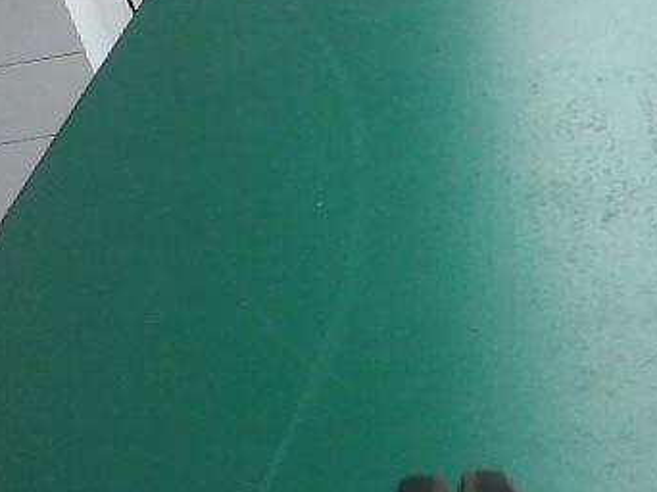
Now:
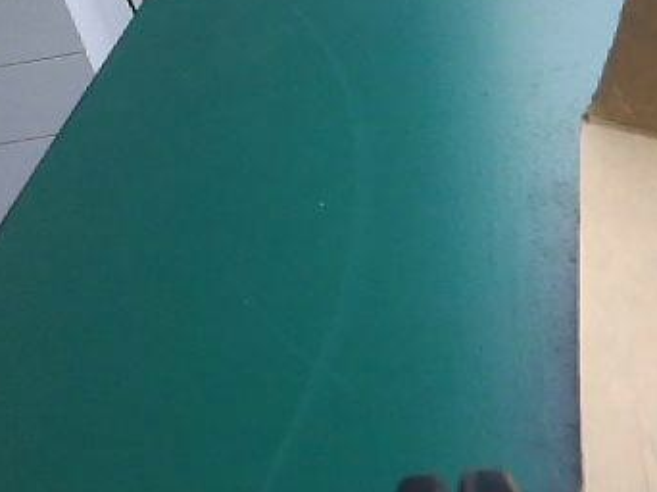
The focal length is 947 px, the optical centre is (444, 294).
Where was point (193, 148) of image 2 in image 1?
[192, 148]
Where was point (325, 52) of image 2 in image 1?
[324, 52]
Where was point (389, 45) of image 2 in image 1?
[388, 44]
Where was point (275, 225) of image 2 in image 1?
[274, 225]
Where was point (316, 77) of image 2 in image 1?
[315, 77]
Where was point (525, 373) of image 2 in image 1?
[525, 373]
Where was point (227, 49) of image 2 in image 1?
[226, 48]
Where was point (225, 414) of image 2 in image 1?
[224, 414]
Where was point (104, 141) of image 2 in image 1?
[103, 141]
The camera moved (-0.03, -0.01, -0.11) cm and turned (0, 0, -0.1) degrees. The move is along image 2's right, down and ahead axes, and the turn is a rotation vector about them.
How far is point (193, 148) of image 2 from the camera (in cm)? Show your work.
Same point in image 1: (192, 148)
Lens distortion: small
Without the rotation = (192, 148) rotated by (0, 0, 0.1) degrees = (192, 148)
Disparity in x = 192 - 193 = -1 px, too small to triangulate
Depth by eye ~ 54.5 cm
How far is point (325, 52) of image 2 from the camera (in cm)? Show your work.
Same point in image 1: (324, 52)
Lens distortion: small
Without the rotation = (324, 52) rotated by (0, 0, 0.1) degrees = (324, 52)
Disparity in x = 324 - 325 = -1 px, too small to triangulate
Depth by eye ~ 61.4 cm
